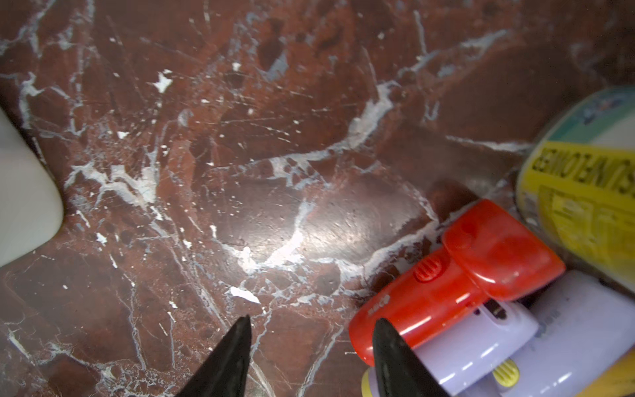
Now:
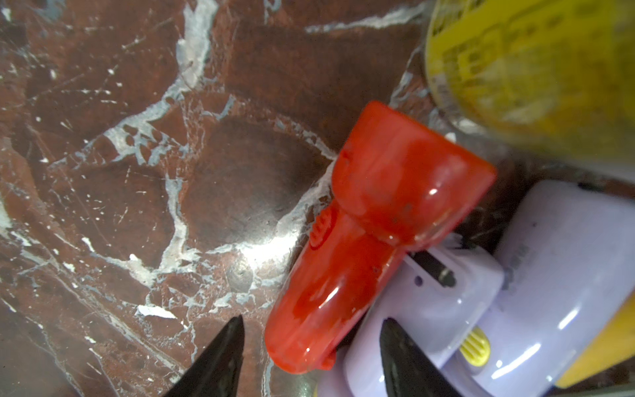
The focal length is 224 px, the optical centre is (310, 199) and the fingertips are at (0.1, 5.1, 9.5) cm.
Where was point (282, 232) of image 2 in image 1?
[376, 259]
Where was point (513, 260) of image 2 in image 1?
[548, 318]
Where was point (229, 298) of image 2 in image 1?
[312, 297]
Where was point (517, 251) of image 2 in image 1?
[551, 313]
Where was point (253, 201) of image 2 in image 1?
[363, 233]
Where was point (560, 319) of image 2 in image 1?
[572, 367]
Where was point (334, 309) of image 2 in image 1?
[427, 325]
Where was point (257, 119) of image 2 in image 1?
[390, 181]
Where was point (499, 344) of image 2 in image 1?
[526, 374]
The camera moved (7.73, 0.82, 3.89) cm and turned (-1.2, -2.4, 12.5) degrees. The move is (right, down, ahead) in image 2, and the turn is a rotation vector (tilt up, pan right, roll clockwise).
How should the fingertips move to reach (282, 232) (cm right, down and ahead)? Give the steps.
Same point in image 1: (376, 259)
Lens distortion: small
Without the rotation = (376, 259) rotated by (1.2, 2.4, -12.5) degrees = (397, 238)
Disparity in x = 397 - 282 = 115 px
Pixels from centre = 397 - 310 = 87 px
Depth = (focal length · move right - pixels from centre · move ahead) / disparity = (224 · 7.73 - 87 · 3.89) / 115 = (1731.52 - 338.43) / 115 = 1393.09 / 115 = 12.1 cm
Right of the camera = (x - centre x) · depth / focal length = (282 - 310) · 12.1 / 224 = -1.5 cm
Down from the camera = (y - centre y) · depth / focal length = (232 - 199) · 12.1 / 224 = 1.8 cm
Offset = (right, down, depth) - fingertips = (-1.5, 1.8, 12.1) - (0.1, 5.1, 9.5) = (-1.6, -3.3, 2.6) cm
Between the fingers? no
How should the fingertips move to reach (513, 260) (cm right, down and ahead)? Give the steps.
Same point in image 1: (548, 318)
Lens distortion: small
Without the rotation = (548, 318) rotated by (1.2, 2.4, -12.5) degrees = (588, 260)
Disparity in x = 588 - 513 = 75 px
Pixels from centre = 588 - 310 = 278 px
Depth = (focal length · move right - pixels from centre · move ahead) / disparity = (224 · 7.73 - 278 · 3.89) / 75 = (1731.52 - 1081.42) / 75 = 650.1 / 75 = 8.7 cm
Right of the camera ≈ 7.9 cm
Down from the camera ≈ 2.2 cm
Offset = (right, down, depth) - fingertips = (7.9, 2.2, 8.7) - (0.1, 5.1, 9.5) = (7.8, -2.9, -0.8) cm
Between the fingers? no
